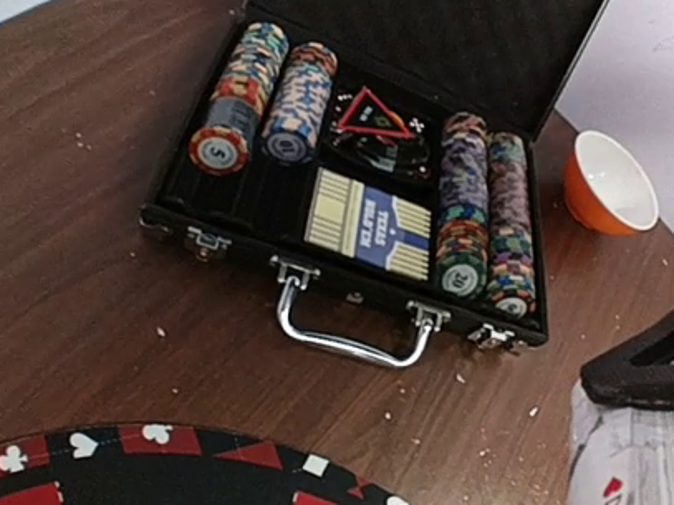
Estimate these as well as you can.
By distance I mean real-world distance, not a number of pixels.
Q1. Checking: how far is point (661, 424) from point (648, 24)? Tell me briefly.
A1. Straight line: 59.0 centimeters.

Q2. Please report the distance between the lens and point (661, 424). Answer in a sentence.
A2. The depth is 12.5 centimeters.

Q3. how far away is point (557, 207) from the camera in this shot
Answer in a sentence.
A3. I'd say 52.2 centimeters.

